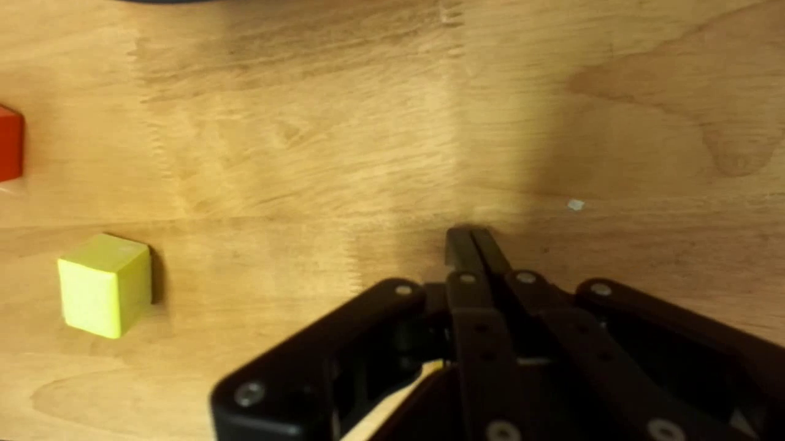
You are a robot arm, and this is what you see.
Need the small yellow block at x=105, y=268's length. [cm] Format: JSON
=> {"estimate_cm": 4.8}
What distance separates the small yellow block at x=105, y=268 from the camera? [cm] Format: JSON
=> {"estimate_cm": 18.8}
